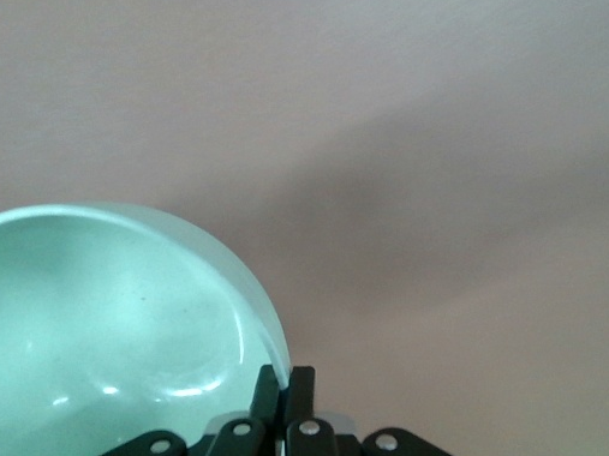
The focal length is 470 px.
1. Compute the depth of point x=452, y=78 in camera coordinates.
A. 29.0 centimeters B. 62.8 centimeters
A. 29.0 centimeters
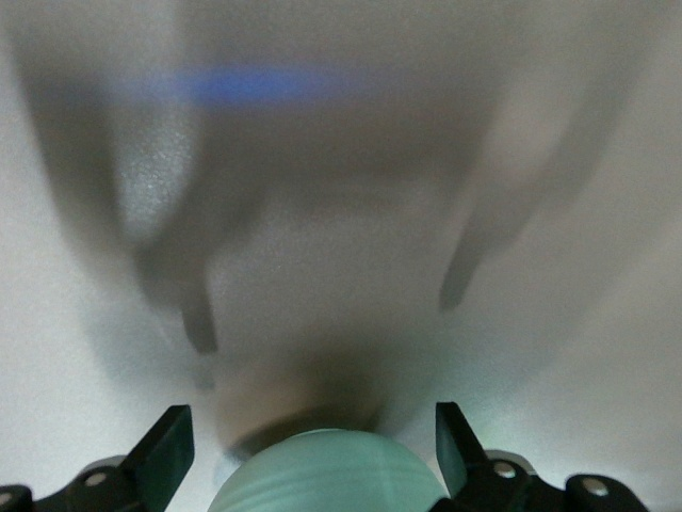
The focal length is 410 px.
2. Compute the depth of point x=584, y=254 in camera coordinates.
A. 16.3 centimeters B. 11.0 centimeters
A. 16.3 centimeters
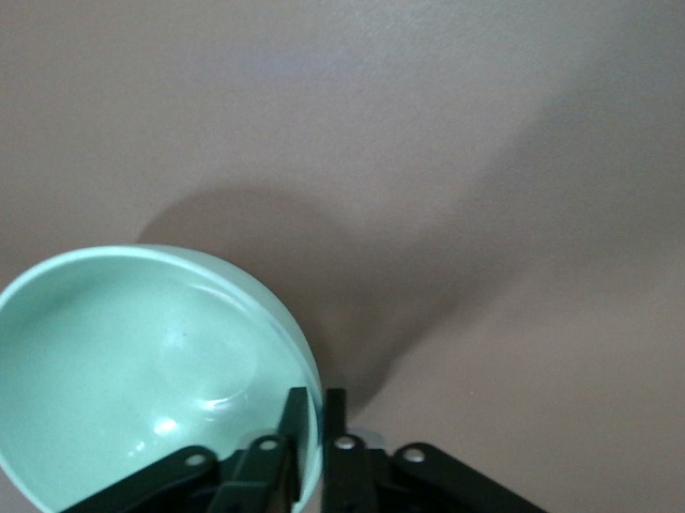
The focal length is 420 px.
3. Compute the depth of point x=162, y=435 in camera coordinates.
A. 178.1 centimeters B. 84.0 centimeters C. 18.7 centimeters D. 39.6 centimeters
C. 18.7 centimeters
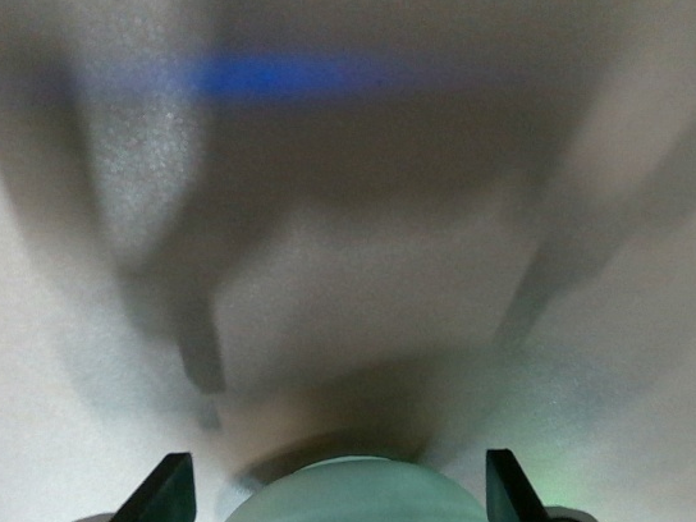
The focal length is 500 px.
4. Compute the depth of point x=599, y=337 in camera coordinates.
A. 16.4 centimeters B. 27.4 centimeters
A. 16.4 centimeters
